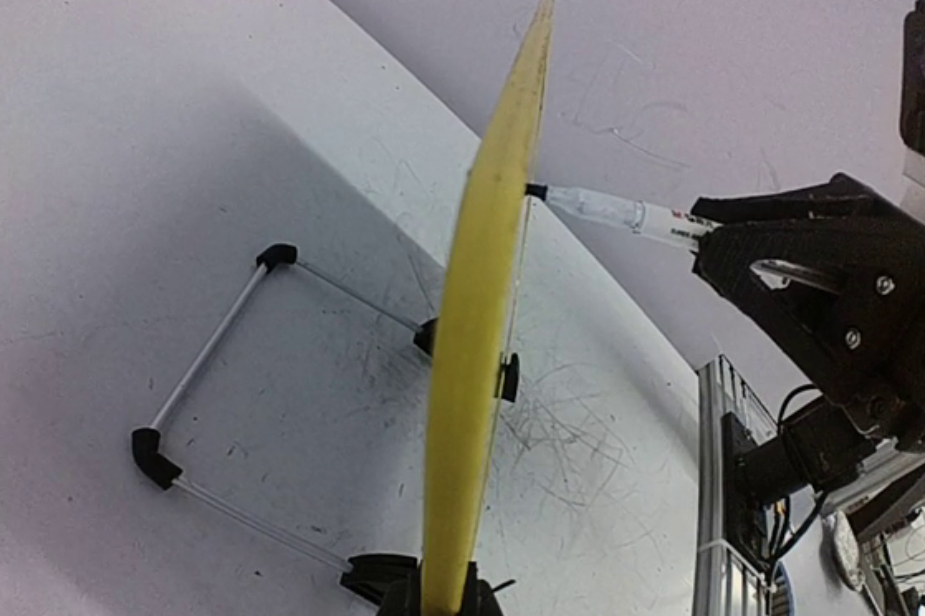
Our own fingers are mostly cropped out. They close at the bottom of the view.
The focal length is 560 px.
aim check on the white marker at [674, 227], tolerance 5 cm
no
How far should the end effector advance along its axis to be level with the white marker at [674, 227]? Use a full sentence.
Looking down the gripper's axis, the fingertips are behind the white marker at [674, 227] by 8.9 cm.
